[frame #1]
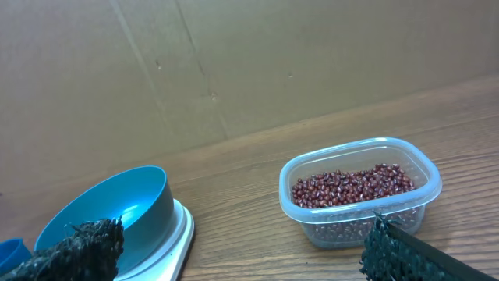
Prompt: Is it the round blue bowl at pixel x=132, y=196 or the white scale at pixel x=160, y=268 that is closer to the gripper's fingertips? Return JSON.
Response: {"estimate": "white scale"}

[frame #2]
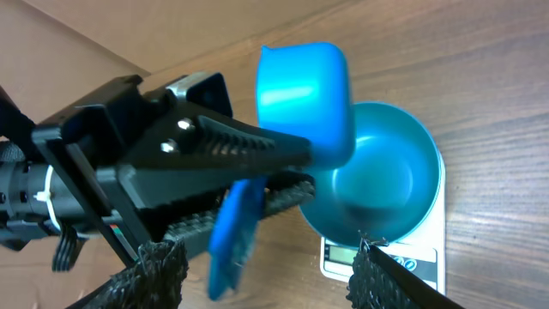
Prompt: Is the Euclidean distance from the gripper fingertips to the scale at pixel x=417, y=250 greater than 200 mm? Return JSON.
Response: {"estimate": true}

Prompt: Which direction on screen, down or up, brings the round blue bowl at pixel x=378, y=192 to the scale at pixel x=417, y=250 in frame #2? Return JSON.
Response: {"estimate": "down"}

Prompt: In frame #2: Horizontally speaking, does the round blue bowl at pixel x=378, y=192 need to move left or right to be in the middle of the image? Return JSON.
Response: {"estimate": "left"}

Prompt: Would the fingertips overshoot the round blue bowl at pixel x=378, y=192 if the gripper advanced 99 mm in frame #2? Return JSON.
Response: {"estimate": false}

